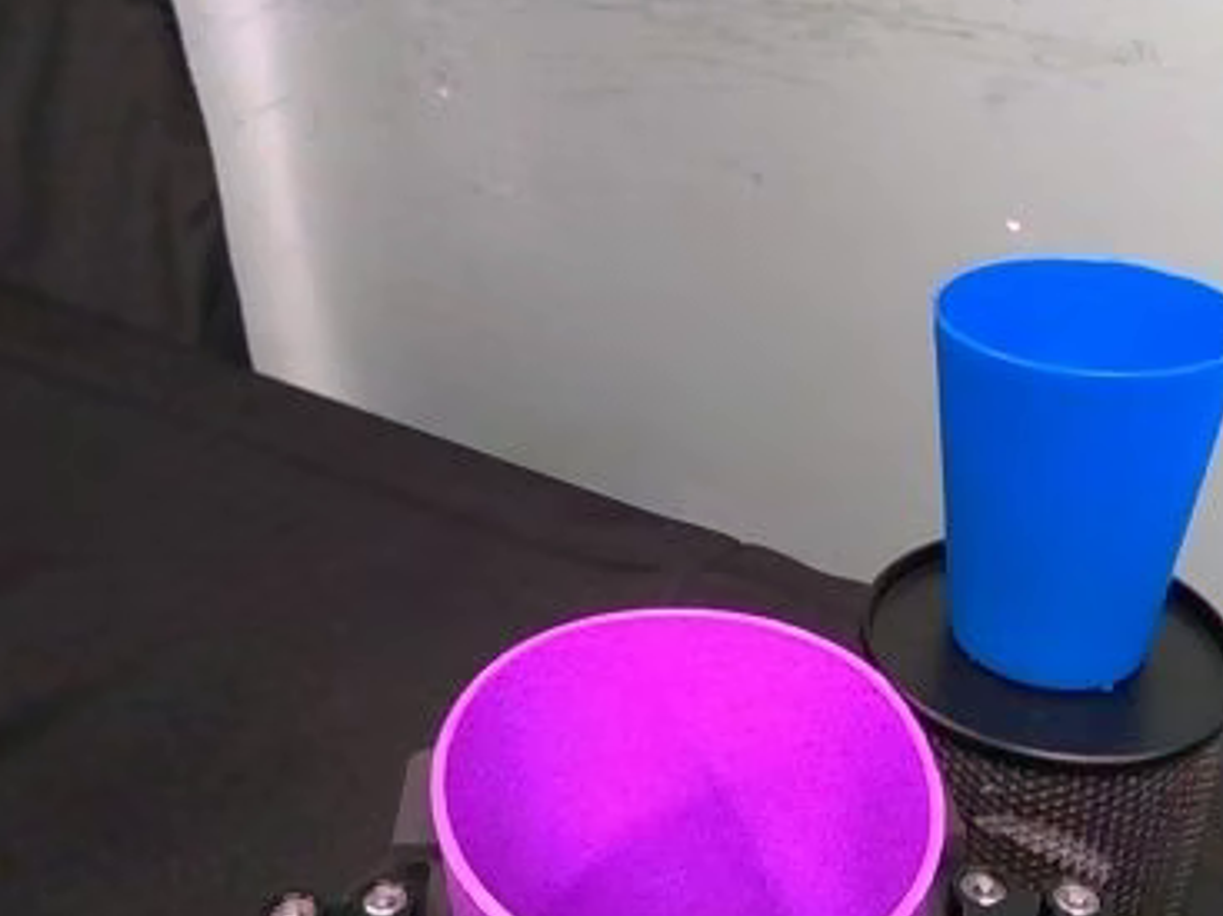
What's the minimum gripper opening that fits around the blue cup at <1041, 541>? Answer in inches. 2.0 in wide.
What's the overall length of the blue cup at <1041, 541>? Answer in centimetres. I'd say 9.5 cm.
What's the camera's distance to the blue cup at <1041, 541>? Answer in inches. 10.6 in.
